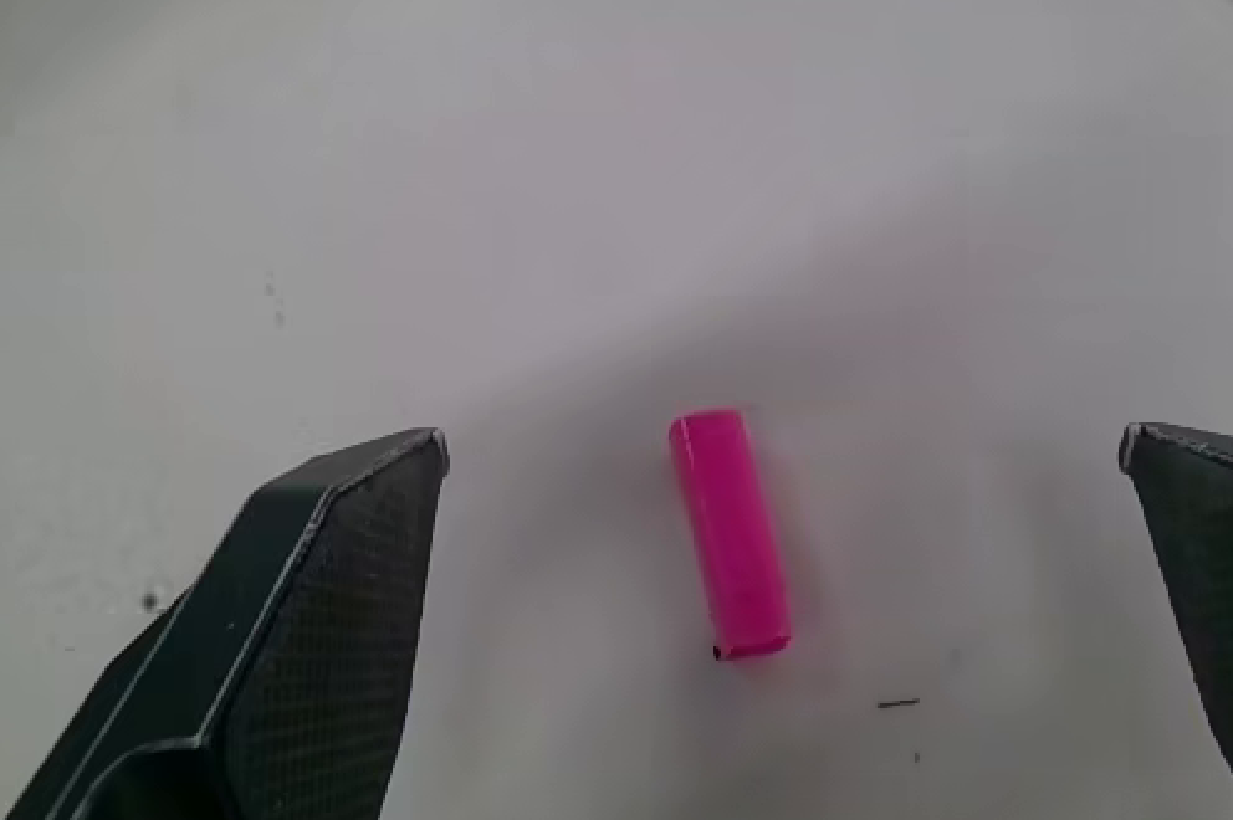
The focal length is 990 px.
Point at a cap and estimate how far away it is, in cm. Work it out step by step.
Pixel: (727, 535)
Endpoints: (705, 411), (760, 656)
Apparent size = √((760 − 705)² + (656 − 411)²) = 251 px
Physical size ≈ 3.2 cm
Depth = focal length × physical size / apparent size = 990 × 3.2 / 251 = 12.6 cm
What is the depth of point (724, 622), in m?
0.118
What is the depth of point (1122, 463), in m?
0.107
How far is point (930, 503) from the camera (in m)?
0.128
